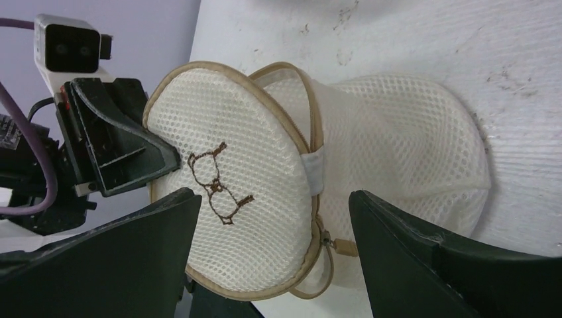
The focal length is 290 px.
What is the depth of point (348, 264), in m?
0.246
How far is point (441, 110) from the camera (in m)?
0.199
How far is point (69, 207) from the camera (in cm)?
32.1
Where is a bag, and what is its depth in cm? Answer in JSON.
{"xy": [287, 140], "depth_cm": 15.4}
